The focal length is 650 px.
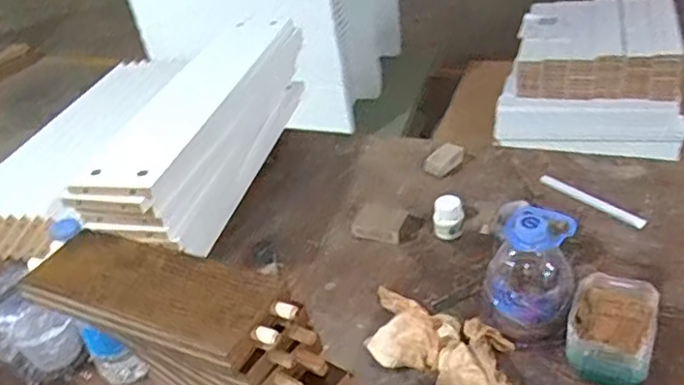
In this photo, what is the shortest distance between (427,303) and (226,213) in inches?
14.88

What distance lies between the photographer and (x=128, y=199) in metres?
0.745

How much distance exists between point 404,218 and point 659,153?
4.049ft

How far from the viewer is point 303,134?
3.793ft

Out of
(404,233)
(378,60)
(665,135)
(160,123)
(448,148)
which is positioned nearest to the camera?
(404,233)

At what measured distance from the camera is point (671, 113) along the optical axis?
5.931ft

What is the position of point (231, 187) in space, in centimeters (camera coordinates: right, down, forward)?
(-17.1, -0.8, 100.7)

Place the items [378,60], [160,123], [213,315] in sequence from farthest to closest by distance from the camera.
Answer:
[378,60] > [160,123] > [213,315]

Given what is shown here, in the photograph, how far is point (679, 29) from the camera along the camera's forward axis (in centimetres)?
217.5

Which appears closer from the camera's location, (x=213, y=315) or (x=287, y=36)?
(x=213, y=315)

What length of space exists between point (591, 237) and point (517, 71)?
1181 mm

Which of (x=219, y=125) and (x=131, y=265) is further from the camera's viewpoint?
(x=219, y=125)

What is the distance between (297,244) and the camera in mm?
885

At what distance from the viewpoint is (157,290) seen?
1.306 ft

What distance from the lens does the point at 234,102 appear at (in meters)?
0.990

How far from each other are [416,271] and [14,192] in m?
1.041

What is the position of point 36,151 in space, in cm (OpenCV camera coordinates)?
(-67.2, -9.0, 143.0)

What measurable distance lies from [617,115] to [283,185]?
1204 millimetres

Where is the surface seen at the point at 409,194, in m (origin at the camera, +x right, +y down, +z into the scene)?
(0.100, 0.004, 0.965)

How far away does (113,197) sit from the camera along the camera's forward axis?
2.456ft

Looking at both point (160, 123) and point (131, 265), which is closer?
point (131, 265)

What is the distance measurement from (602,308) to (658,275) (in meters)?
0.129

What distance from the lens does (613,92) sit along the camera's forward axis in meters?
1.845
